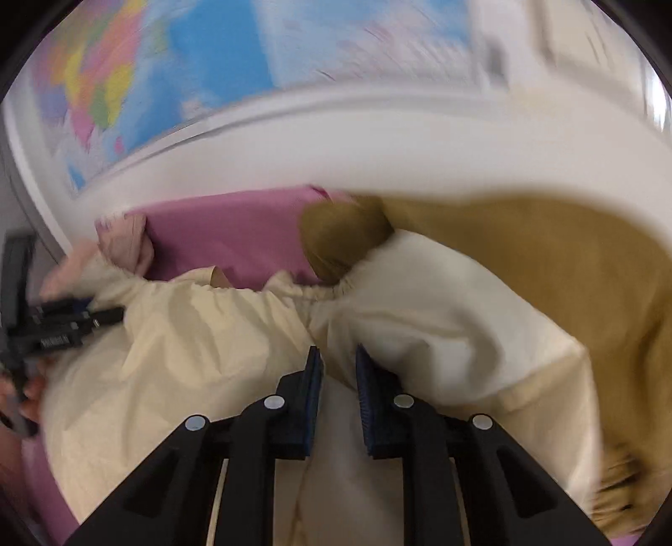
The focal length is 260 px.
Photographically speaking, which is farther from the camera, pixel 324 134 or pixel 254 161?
pixel 254 161

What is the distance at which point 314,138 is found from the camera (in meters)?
0.165

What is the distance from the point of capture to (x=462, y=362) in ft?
0.274

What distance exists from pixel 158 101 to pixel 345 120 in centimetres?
19.7

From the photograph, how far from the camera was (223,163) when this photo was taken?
20.7 centimetres

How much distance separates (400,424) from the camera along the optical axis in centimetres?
6.9

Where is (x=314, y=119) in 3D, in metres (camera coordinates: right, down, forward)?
(-0.016, -0.120, 0.152)

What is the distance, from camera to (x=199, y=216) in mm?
256

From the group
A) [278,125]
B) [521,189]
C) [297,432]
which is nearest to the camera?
[297,432]

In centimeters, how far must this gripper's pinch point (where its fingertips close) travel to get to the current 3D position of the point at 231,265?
20.9

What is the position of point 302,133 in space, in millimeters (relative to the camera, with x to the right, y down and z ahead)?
(-26, -115, 164)

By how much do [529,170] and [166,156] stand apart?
0.342 meters

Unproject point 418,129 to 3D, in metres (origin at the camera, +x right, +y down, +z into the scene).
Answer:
(0.052, -0.102, 0.136)

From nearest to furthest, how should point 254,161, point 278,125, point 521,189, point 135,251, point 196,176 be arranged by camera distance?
point 521,189 → point 278,125 → point 254,161 → point 196,176 → point 135,251

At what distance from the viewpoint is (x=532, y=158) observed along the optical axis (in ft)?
0.375

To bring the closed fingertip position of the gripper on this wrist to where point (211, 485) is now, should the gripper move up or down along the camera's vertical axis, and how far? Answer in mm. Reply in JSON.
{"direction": "down", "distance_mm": 19}

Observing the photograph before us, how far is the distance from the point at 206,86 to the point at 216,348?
20.5cm

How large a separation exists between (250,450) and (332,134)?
0.184 meters

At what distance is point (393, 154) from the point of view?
0.156 m

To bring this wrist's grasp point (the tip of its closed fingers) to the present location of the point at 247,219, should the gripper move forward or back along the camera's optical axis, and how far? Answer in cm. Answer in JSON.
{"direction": "forward", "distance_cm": 10.2}

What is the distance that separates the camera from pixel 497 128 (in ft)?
0.369

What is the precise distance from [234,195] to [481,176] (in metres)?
0.216

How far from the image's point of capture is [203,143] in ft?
0.631

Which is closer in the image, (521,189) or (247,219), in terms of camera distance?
(521,189)

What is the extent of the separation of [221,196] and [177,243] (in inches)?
4.91

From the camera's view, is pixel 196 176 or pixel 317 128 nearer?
pixel 317 128

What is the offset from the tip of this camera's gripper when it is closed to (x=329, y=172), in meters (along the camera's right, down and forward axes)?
(-0.007, -0.126, 0.056)
